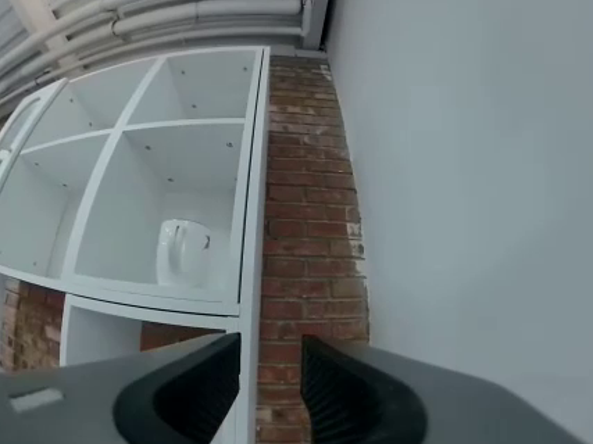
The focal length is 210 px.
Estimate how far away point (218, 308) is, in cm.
24.9
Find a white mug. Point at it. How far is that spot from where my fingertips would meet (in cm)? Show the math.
Where the fingertips would meet: pixel (260, 334), depth ≈ 10.7 cm
White mug: pixel (182, 251), depth ≈ 27.3 cm
Forward = object depth - fingertip depth = 27.3 - 10.7 = 16.6 cm
Right of the fingertips ≈ -11.6 cm
Down from the fingertips ≈ -3.0 cm
Straight-line distance = √(forward² + right² + down²) = √(16.6² + (-11.6)² + (-3.0)²) = 20.5 cm
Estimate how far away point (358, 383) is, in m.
0.064
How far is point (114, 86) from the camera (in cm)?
52.8
